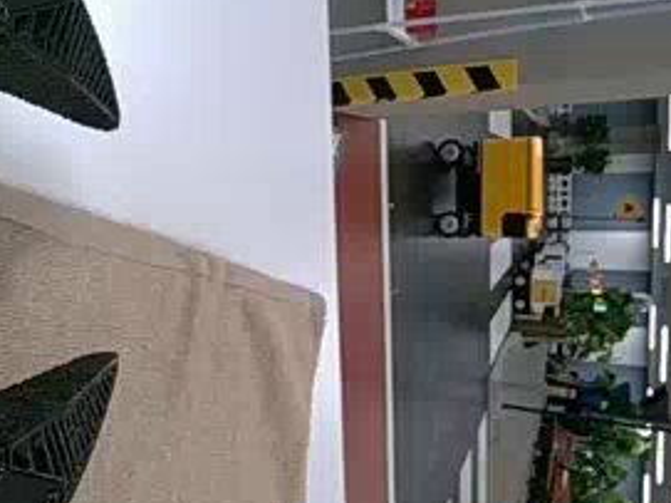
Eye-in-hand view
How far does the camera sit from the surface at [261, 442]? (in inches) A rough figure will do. 15 in
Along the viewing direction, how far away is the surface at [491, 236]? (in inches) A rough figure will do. 156 in
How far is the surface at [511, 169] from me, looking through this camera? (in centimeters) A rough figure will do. 382 cm
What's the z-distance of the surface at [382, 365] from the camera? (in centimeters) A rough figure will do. 311 cm
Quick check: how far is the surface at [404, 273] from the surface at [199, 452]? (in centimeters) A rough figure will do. 323 cm
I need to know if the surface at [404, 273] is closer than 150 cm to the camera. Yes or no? no
